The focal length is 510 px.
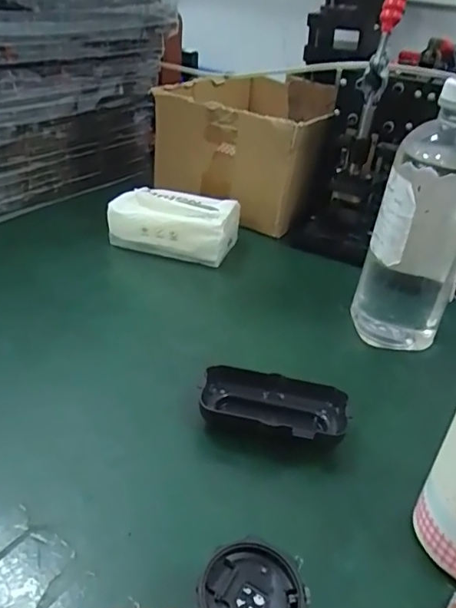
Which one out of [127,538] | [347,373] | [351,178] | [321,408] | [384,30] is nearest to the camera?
[127,538]

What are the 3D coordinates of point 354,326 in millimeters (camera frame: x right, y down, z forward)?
(126, 23, 520)

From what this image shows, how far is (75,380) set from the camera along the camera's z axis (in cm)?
41.8

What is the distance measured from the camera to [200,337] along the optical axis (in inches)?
19.02

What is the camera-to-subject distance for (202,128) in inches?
25.80

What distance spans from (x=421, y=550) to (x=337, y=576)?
59 mm

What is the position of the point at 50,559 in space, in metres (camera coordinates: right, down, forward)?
(-0.102, 0.146, 0.291)

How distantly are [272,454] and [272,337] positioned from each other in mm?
154

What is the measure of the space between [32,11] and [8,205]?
227 millimetres

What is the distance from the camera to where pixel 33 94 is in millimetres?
615

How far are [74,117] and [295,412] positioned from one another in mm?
507

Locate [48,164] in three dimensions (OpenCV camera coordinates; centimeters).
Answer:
(-24.2, -18.8, 68.1)

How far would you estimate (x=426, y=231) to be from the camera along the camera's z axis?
1.570 ft

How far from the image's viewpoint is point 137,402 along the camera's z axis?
0.408m

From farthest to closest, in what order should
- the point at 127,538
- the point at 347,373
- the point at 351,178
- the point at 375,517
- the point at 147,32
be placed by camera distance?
the point at 147,32 → the point at 351,178 → the point at 347,373 → the point at 375,517 → the point at 127,538

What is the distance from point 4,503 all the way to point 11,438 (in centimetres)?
5.6

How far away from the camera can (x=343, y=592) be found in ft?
0.978

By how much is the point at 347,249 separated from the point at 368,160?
0.109 meters

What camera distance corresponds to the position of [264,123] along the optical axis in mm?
622

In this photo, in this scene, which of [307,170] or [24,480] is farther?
[307,170]

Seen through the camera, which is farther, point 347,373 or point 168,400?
point 347,373

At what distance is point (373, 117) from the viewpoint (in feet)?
1.957
